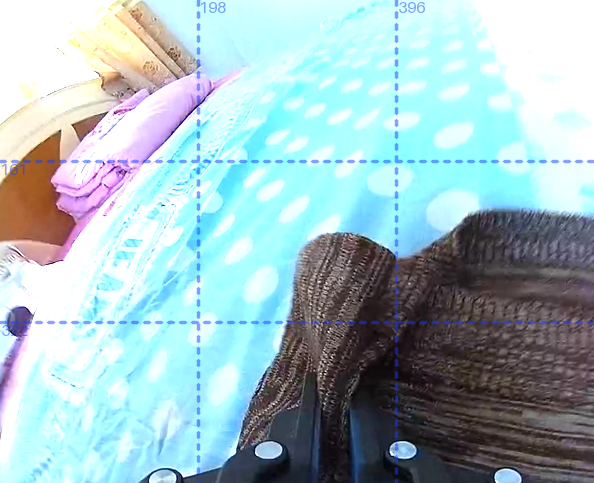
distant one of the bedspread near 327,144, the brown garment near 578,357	the bedspread
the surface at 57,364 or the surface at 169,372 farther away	the surface at 57,364
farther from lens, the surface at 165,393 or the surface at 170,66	the surface at 170,66
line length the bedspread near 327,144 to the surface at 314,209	94 mm
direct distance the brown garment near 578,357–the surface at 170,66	1843 mm
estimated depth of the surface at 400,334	115 mm
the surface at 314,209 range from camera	255 mm
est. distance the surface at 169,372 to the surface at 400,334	189 mm
